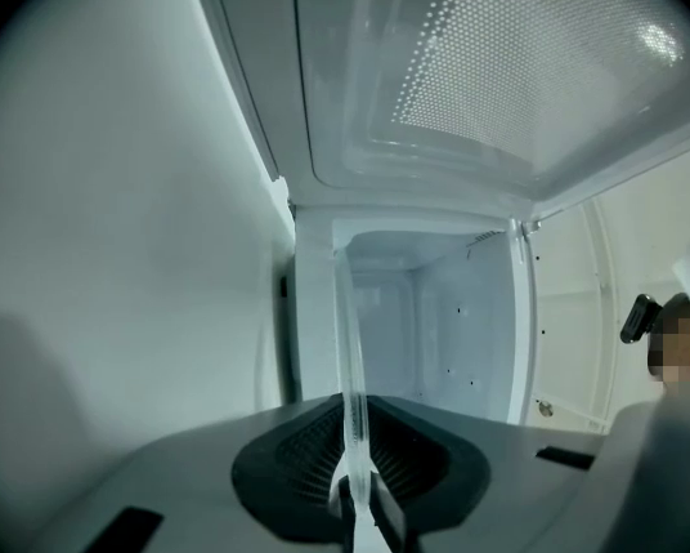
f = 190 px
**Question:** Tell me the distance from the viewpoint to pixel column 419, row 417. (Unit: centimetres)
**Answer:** Pixel column 419, row 417 sits about 6.7 centimetres away.

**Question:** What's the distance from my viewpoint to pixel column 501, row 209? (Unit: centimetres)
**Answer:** 13.5 centimetres.

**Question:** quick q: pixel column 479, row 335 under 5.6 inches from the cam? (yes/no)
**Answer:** no

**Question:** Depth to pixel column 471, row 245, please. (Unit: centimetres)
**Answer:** 21.2 centimetres from the camera.

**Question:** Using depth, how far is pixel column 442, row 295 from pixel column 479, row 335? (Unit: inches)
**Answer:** ~4.1 inches

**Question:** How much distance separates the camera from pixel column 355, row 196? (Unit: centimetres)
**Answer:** About 13.1 centimetres.

